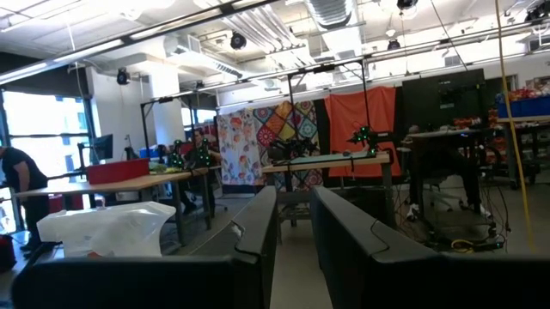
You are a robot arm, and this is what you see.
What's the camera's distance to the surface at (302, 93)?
I'd estimate 5.01 metres.
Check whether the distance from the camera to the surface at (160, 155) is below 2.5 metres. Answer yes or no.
No
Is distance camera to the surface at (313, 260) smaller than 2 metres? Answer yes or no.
No
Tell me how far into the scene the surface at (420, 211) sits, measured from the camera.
That's 2.77 metres.
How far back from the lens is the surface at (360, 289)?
The depth is 0.06 metres.
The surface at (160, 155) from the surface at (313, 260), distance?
~2.67 metres
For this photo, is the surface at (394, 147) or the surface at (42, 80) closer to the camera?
The surface at (394, 147) is closest.
